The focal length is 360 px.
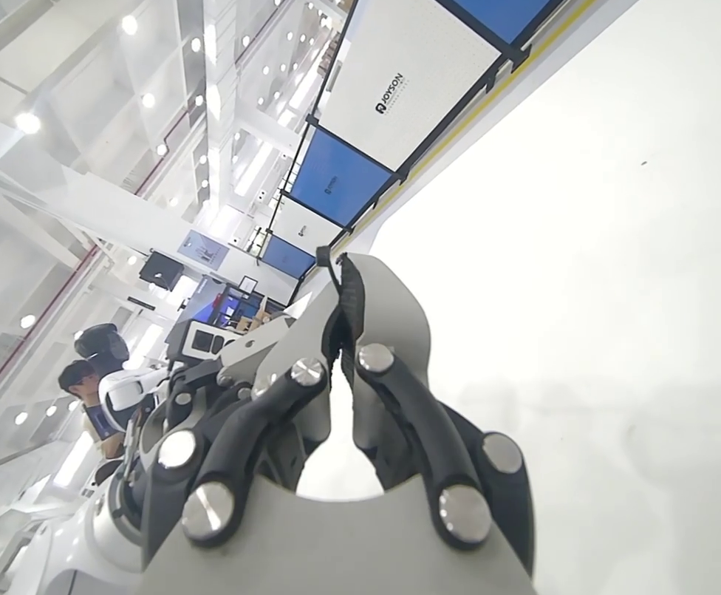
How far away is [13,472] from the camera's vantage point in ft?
19.07

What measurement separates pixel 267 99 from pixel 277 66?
705mm

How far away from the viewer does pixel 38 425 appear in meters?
6.13

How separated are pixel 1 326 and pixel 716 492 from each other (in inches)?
315.38

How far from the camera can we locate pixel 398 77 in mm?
2407

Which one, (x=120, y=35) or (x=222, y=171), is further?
(x=222, y=171)

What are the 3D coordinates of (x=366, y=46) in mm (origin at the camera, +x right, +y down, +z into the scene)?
(53, -1779, 2283)

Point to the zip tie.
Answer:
(320, 256)

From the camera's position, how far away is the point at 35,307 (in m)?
5.72

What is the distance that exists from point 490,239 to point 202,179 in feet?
25.04

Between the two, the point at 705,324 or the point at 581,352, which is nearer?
the point at 705,324

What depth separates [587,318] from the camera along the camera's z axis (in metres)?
0.22

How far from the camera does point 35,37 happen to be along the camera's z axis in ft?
12.05

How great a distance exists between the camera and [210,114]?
634.1 cm

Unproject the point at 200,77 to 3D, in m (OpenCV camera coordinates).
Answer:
(-3.074, -4.283, 6.142)

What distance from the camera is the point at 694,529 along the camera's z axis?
138 mm

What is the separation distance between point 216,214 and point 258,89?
267.9 centimetres

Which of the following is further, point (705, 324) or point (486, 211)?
point (486, 211)
